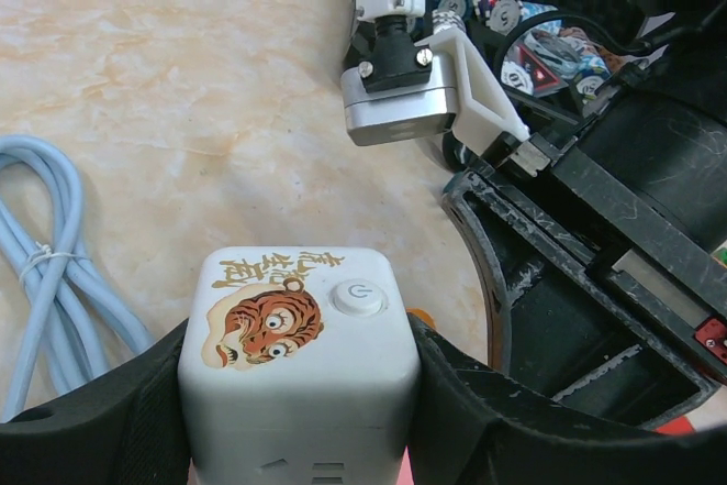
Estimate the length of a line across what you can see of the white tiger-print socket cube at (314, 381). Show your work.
Actual span ≈ 5.3 cm
Endpoints: (179, 381), (417, 381)
Span in pixels = 417 - 179 = 238 px
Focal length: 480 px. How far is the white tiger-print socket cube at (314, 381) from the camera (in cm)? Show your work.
Distance = focal length * actual span / span in pixels = 480 * 5.3 / 238 = 10.7 cm
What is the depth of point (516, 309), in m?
0.16
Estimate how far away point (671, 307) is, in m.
0.14
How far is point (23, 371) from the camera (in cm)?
18.8
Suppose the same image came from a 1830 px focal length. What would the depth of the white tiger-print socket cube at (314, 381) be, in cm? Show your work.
Distance = focal length * actual span / span in pixels = 1830 * 5.3 / 238 = 40.8 cm
